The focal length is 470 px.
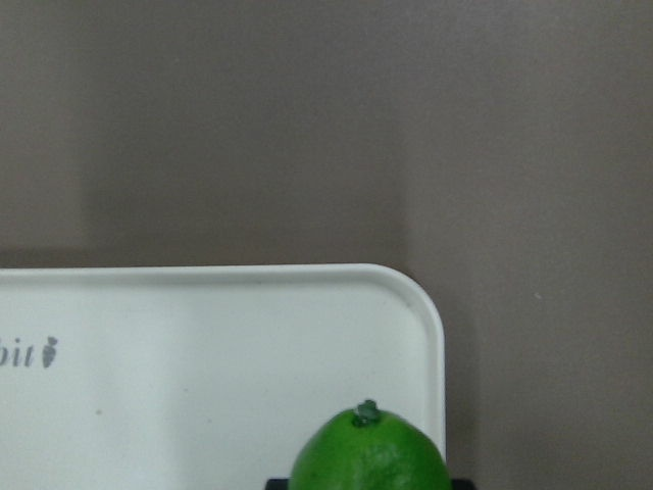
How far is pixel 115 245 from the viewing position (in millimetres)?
229

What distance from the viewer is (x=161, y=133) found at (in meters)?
0.221

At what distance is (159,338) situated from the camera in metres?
0.230

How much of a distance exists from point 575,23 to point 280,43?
126mm

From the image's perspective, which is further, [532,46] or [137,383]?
[137,383]

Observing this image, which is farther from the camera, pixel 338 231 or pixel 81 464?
pixel 81 464

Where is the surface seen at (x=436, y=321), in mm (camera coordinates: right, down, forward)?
(48, 34, 209)

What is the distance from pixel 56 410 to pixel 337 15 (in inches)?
9.31

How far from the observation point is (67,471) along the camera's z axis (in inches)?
9.61

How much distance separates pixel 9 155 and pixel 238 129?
11.5cm

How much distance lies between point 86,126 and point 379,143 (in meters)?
0.139

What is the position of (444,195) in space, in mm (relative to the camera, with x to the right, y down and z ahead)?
(52, -21, 211)

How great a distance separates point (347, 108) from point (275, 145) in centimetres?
3.6

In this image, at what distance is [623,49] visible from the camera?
19.6cm

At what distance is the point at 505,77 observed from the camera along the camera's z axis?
20.2 cm

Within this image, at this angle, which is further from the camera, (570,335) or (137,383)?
(137,383)

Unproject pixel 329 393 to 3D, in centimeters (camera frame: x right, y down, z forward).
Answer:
(0.1, 7.1, 22.5)

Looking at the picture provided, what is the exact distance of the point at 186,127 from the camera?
0.219m

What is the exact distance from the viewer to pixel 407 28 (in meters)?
0.204

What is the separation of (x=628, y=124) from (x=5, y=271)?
0.290 meters

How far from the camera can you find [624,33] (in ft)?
0.641
